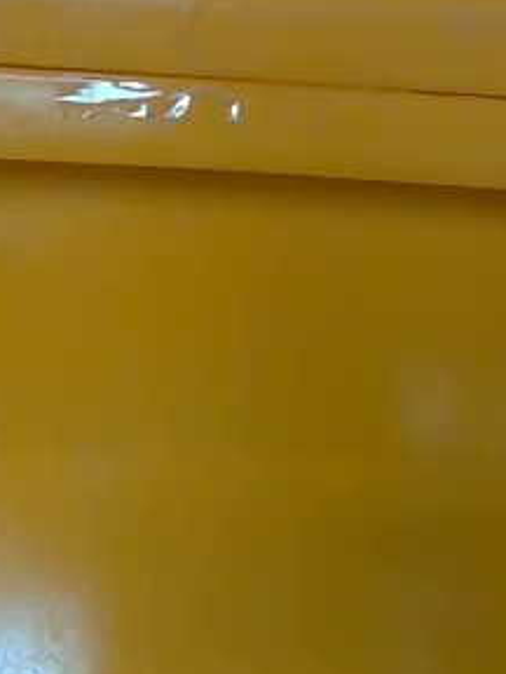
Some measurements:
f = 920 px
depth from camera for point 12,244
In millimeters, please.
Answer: 226 mm
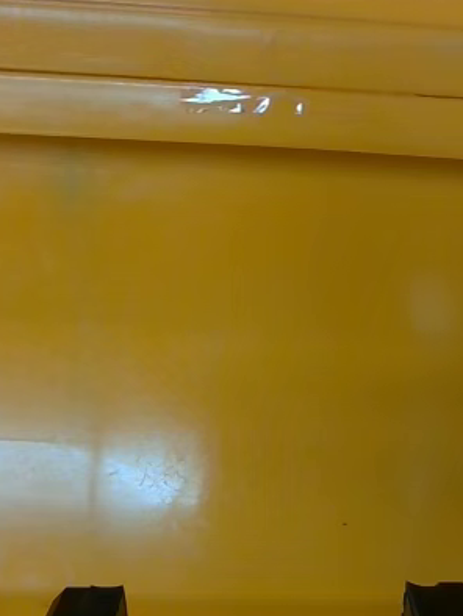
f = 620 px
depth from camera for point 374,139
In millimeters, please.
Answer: 158 mm
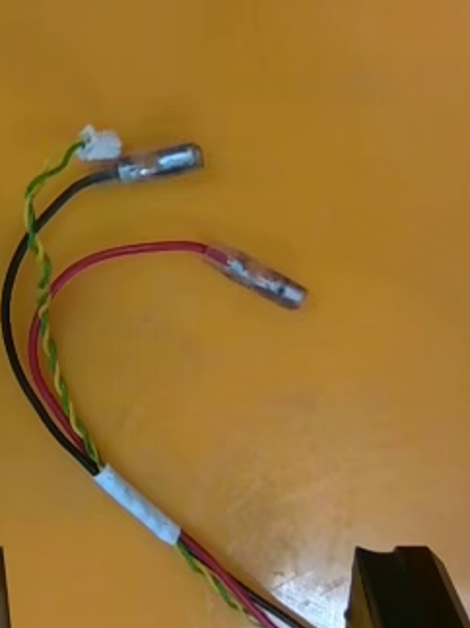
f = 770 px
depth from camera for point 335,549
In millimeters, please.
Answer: 186 mm
